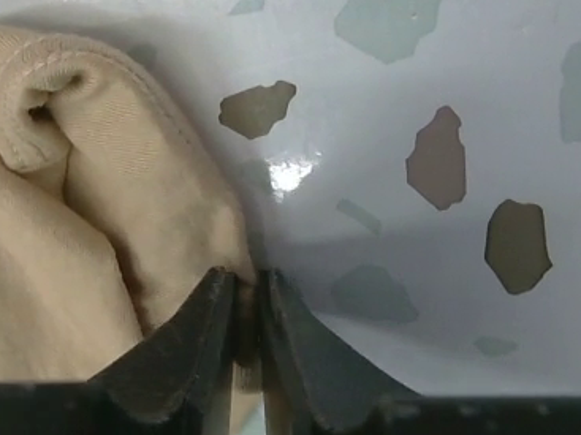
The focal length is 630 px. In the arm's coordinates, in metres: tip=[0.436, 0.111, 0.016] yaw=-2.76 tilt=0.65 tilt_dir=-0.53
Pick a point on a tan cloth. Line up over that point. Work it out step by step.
Tan cloth: pixel (5, 208)
Spot straight below the gripper: (253, 273)
Offset right in the image ≈ -0.059 m
Offset up in the image ≈ 0.015 m
Image right, in the arm's axes = (cos(yaw), sin(yaw)) = (cos(-2.76), sin(-2.76)) = (-0.928, -0.372)
Image up, in the arm's axes = (-sin(yaw), cos(yaw)) = (0.372, -0.928)
Move = offset right * image right + offset up * image up = -0.059 * (-0.928, -0.372) + 0.015 * (0.372, -0.928) = (0.060, 0.008) m
New position = tip + move = (0.436, 0.111) + (0.060, 0.008) = (0.496, 0.119) m
Length of the move = sqrt(0.060^2 + 0.008^2) = 0.061 m
Lined up to begin with (within 0.02 m)? 0.061 >= 0.02, so no
